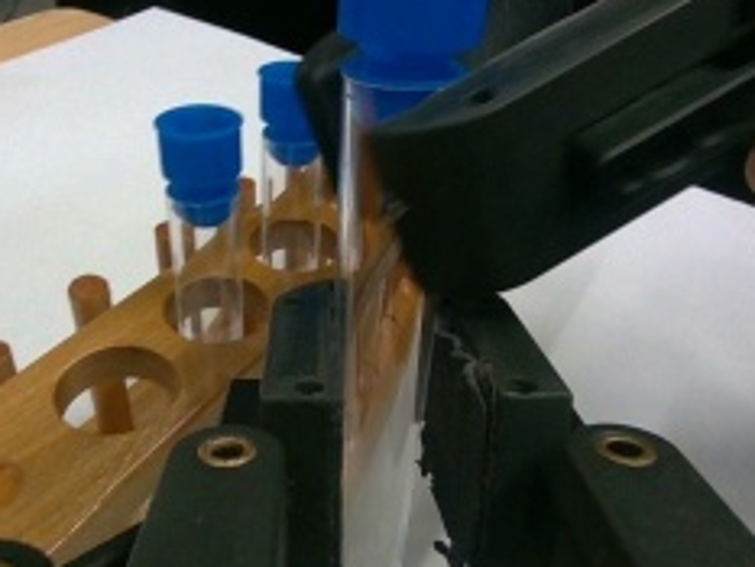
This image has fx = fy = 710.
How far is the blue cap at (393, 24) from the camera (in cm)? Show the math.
Physical size ≈ 1.3 cm
Edge pixels: (338, 24), (484, 24)
Apparent size = 484 - 338 = 146 px
Distance from the camera = focal length * physical size / apparent size = 710 * 1.3 / 146 = 6.3 cm
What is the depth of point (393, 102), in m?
0.065
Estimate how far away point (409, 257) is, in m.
0.074
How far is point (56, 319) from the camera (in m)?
0.268
